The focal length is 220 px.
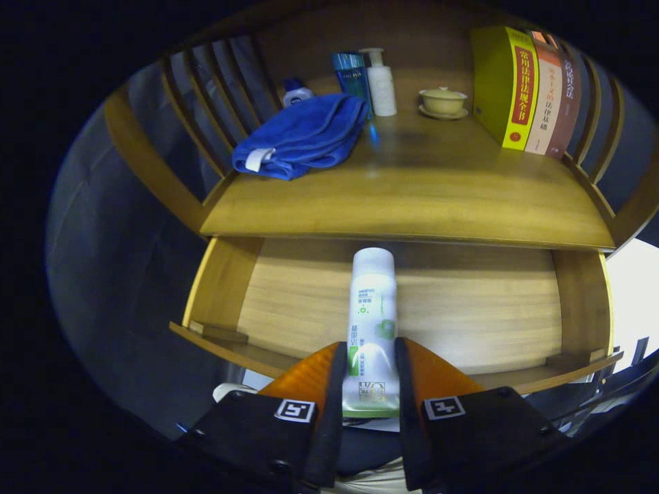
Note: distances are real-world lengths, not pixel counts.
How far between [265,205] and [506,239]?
285 mm

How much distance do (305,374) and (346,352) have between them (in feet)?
0.12

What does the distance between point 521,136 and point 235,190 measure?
18.17 inches

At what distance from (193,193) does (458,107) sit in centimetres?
47.9

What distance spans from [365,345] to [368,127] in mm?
387

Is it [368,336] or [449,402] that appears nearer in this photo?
[449,402]

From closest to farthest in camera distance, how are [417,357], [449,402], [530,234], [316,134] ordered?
[449,402] < [417,357] < [530,234] < [316,134]

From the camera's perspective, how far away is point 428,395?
0.06 m

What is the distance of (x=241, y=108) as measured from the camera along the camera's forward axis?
33.0cm

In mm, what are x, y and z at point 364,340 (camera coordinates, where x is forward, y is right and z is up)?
(121, 19, -65)

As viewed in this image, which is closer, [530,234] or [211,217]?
[530,234]

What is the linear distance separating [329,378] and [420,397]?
4.6 cm

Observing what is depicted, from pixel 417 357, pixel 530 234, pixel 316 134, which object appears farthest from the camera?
pixel 316 134

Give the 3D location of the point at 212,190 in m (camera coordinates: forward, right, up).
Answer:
(0.331, -0.207, 0.109)

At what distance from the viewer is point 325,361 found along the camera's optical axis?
0.11m

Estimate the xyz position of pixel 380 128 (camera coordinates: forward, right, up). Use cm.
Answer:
(32.9, 7.9, 24.1)

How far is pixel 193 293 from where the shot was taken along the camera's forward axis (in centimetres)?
26.5

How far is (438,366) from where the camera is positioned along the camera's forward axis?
86 millimetres

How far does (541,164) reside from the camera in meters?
0.18

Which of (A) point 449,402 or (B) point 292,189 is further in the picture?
(B) point 292,189

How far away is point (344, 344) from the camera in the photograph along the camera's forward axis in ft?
0.42

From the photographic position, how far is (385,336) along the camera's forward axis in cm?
12.1

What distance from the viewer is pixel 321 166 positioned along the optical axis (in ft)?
0.91
